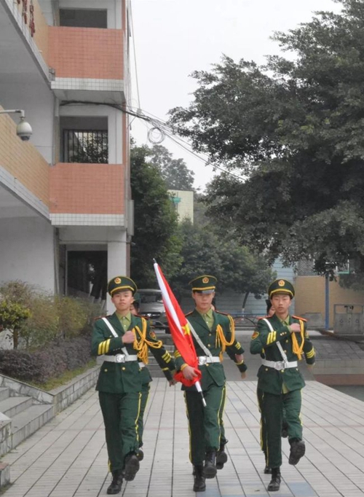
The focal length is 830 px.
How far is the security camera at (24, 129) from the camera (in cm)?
1296.1
